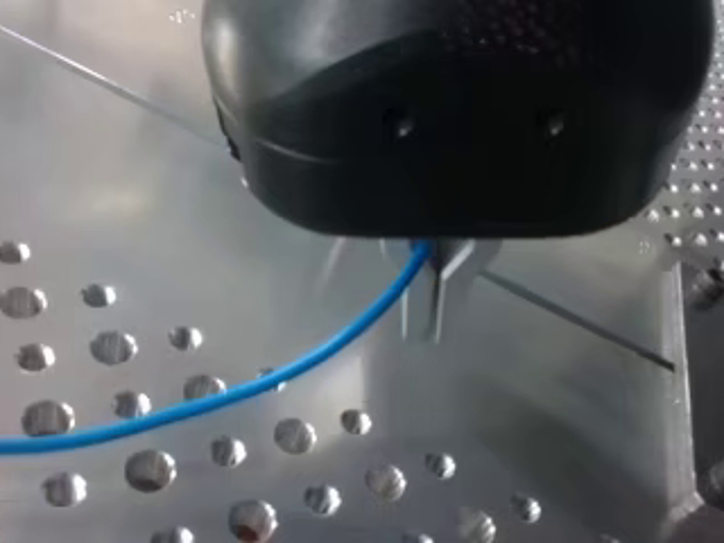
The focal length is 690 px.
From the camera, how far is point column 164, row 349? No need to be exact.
about 14 centimeters
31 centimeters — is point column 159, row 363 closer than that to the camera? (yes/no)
yes
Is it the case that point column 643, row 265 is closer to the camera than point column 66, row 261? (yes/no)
no
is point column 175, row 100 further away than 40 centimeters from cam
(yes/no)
no
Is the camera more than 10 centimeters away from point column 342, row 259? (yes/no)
yes
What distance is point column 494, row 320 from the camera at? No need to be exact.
about 18 centimeters
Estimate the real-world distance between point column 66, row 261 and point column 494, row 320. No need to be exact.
about 11 centimeters
